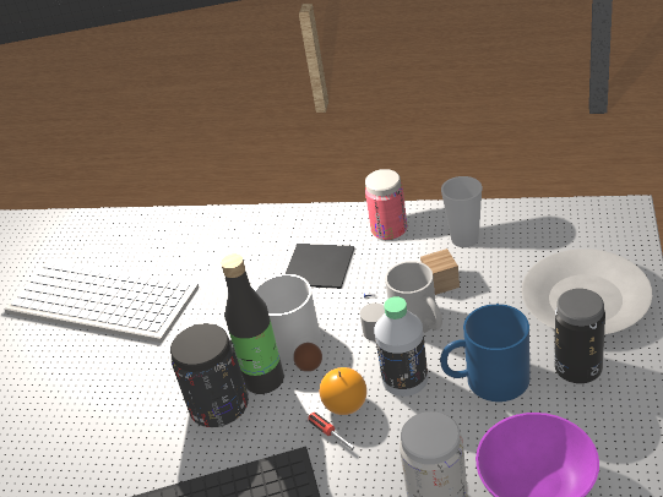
**Question:** depth from camera for the ball near 308,356
Give it in feet. Round it.
**Answer:** About 5 feet

**Question:** Less than 10 feet from the camera: is that where the bottle near 401,349 is? True or false?
**Answer:** True

**Question:** If you measured straight from the surface at 531,414 to the screwdriver near 326,427 with a ruler, what would you get, in feet? Round it.
**Answer:** About 1 foot

**Question:** depth of the screwdriver near 326,427
Give it in feet. Round it.
**Answer:** About 4 feet

**Question:** What depth does the camera see the surface at 531,414 at, in feet? Round it.
**Answer:** About 4 feet

**Question:** Depth reading at the surface at 221,375, in feet? Round it.
**Answer:** About 4 feet

